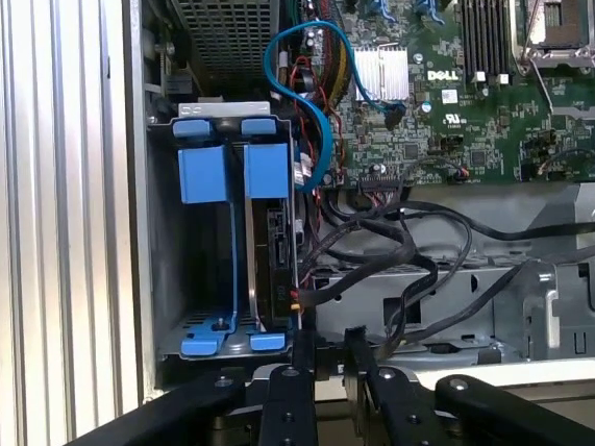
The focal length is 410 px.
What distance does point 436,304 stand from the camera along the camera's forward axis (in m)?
0.27

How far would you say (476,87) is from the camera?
1.148 ft

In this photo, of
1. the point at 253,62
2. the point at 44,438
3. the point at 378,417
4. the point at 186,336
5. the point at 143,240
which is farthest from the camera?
the point at 44,438

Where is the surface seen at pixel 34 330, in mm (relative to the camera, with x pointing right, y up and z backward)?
(-214, -88, -333)

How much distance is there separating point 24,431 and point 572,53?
555 mm

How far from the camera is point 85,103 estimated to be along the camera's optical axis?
1.118 feet

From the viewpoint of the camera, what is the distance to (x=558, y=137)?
357 millimetres

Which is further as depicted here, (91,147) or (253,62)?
(91,147)

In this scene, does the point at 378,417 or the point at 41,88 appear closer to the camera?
the point at 378,417

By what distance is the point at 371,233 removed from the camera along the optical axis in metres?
0.35

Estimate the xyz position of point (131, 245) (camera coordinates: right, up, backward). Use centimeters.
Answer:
(-7.5, -1.0, -18.6)

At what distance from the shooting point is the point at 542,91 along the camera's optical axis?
1.158 ft

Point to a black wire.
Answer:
(388, 258)

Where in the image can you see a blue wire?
(313, 112)

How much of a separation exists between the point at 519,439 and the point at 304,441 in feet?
0.14

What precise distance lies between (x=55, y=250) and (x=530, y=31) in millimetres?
439

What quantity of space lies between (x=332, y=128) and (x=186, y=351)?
0.22 metres

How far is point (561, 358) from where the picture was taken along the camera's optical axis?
0.665ft

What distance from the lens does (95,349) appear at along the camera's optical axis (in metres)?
0.34
